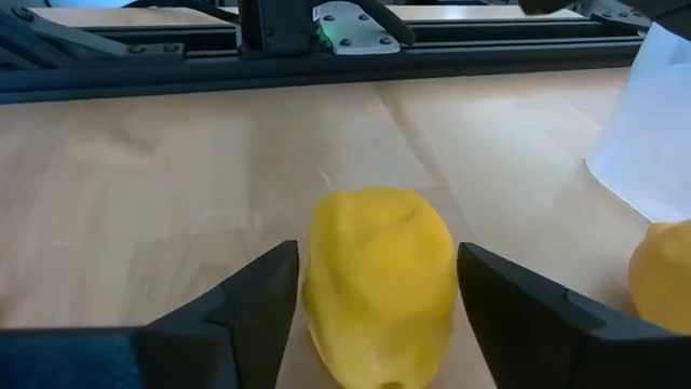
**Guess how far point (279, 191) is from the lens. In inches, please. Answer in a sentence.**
Looking through the camera, point (279, 191) is about 6.3 in away.

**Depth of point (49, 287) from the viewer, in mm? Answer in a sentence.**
The depth of point (49, 287) is 121 mm.

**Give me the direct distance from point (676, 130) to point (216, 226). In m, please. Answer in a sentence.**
The Euclidean distance from point (676, 130) to point (216, 226) measures 0.207 m.

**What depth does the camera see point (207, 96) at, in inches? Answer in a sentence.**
The range from the camera to point (207, 96) is 8.4 in.

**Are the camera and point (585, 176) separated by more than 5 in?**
Yes.

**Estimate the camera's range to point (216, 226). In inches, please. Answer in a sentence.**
The distance from the camera to point (216, 226) is 5.7 in.

